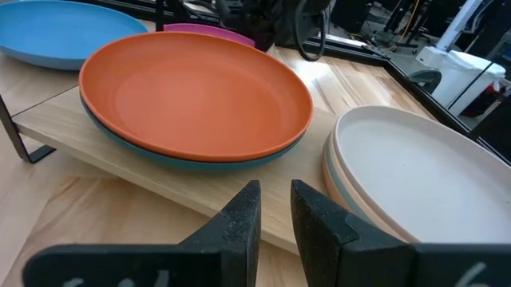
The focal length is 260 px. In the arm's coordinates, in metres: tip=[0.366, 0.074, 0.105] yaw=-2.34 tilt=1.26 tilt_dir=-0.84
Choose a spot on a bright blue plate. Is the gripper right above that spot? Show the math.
Bright blue plate: pixel (53, 31)
Where the gripper would land: below the picture
Offset right in the picture ≈ -0.290 m
Offset up in the picture ≈ 0.317 m
Picture right, in the arm's axes = (cos(yaw), sin(yaw)) = (cos(-2.34), sin(-2.34)) = (-0.696, -0.718)
Picture up, in the arm's axes = (-sin(yaw), cos(yaw)) = (0.718, -0.696)
Move = offset right × picture right + offset up × picture up = -0.290 × (-0.696, -0.718) + 0.317 × (0.718, -0.696) = (0.429, -0.012) m
Goal = tip + move = (0.366, 0.074) + (0.429, -0.012) = (0.795, 0.062) m
Length of the move = √(0.429² + (-0.012)²) = 0.429 m
Lined up (within 0.02 m)? 0.429 ≥ 0.02, so no
